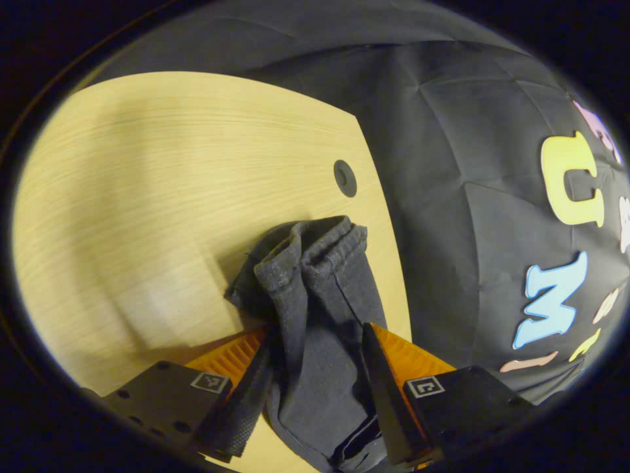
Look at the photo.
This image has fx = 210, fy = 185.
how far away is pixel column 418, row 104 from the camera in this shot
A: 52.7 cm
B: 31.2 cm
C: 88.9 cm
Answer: A
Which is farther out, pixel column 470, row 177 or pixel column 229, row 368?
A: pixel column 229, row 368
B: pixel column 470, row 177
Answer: B
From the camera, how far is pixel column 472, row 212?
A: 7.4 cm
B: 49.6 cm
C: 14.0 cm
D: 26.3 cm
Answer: B
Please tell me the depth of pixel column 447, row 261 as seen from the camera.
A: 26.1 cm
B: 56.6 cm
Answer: B
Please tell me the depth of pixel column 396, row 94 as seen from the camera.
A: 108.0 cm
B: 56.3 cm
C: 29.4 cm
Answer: B
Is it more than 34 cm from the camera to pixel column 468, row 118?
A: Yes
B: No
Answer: A
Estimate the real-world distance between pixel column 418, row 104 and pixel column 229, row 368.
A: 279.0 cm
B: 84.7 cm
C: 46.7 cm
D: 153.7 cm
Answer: B
